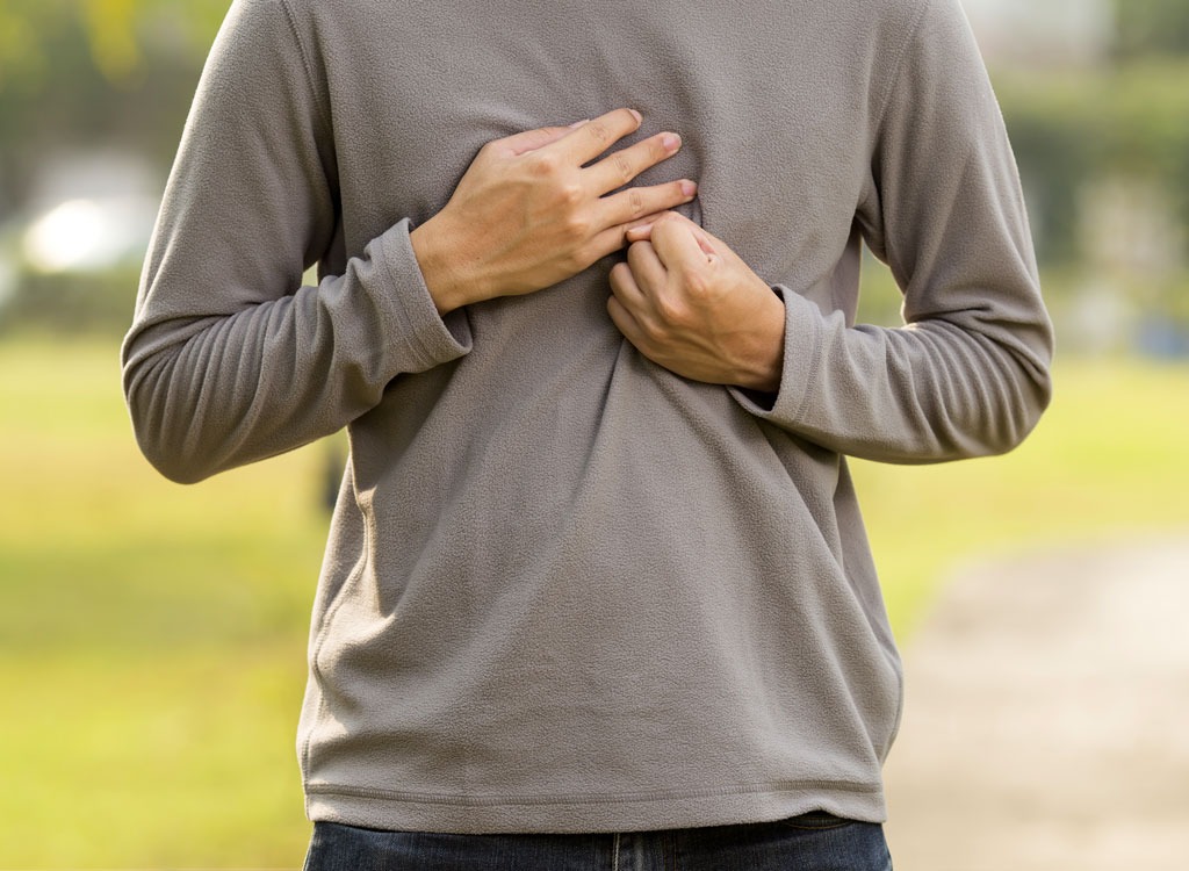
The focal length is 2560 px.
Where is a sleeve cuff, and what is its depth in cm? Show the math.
Position in the image: (422, 306)
Edges: (388, 230), (446, 361)
Size in pixels = sqrt((446 - 388)**2 + (361 - 230)**2) = 143 px
True size ~ 9.5 cm
Distance = focal length * true size / size in pixels = 2560 * 9.5 / 143 = 170.1 cm
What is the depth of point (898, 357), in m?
1.770
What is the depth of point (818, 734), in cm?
171.1
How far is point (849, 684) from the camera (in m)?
1.747
